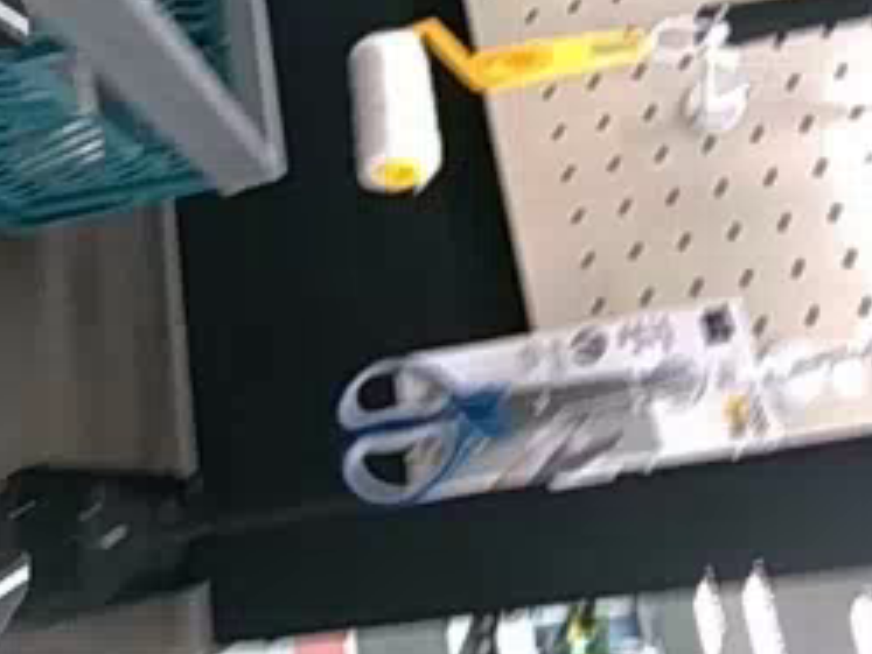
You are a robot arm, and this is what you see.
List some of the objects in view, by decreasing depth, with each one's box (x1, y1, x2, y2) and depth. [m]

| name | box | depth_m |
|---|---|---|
| white paint roller | [350, 28, 441, 196] | 0.391 |
| blue scissors | [340, 360, 704, 504] | 0.382 |

